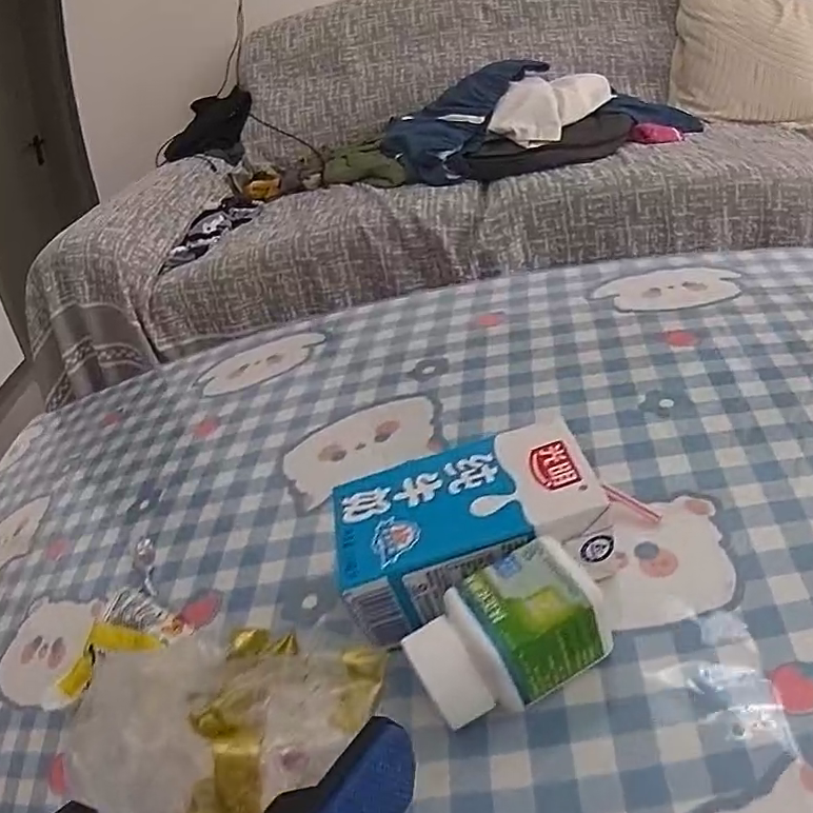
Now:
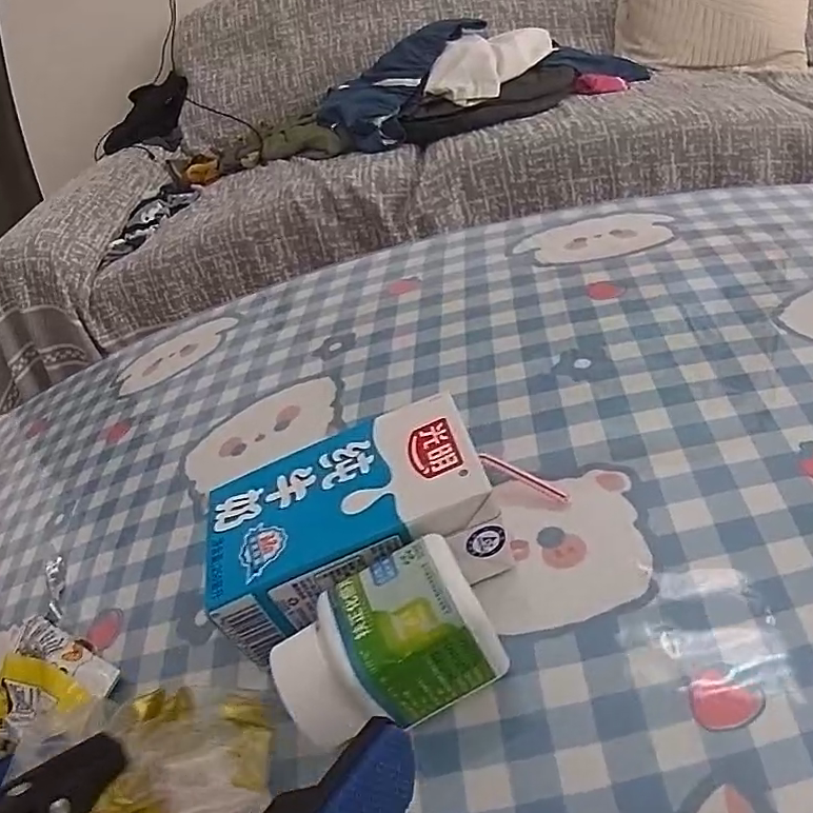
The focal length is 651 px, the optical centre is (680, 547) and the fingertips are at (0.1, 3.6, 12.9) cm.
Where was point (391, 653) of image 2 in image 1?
[528, 631]
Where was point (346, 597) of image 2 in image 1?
[477, 588]
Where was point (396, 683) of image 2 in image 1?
[530, 659]
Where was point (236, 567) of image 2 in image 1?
[370, 553]
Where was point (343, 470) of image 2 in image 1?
[468, 478]
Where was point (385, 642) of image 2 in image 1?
[523, 622]
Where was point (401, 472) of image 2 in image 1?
[525, 483]
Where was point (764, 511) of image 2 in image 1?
out of view
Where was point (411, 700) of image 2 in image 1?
[537, 676]
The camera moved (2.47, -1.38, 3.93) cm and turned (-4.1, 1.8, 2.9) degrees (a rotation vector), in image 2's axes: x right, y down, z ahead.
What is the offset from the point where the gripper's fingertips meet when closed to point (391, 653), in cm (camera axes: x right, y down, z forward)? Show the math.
Same point in image 1: (528, 631)
Lens distortion: too large to triangulate
Depth ≈ 16.5 cm
Right of the camera ≈ -8.0 cm
Down from the camera ≈ 2.9 cm
From the fingertips = (right, down, depth) - fingertips = (-8.0, 2.9, 16.5) - (0.1, 3.6, 12.9) = (-8.1, -0.7, 3.6) cm
Between the fingers? no
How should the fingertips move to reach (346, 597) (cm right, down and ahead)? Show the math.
Same point in image 1: (477, 588)
Lens distortion: too large to triangulate
Depth ≈ 17.5 cm
Right of the camera ≈ -9.9 cm
Down from the camera ≈ 1.5 cm
From the fingertips = (right, down, depth) - fingertips = (-9.9, 1.5, 17.5) - (0.1, 3.6, 12.9) = (-10.0, -2.1, 4.6) cm
Between the fingers? no
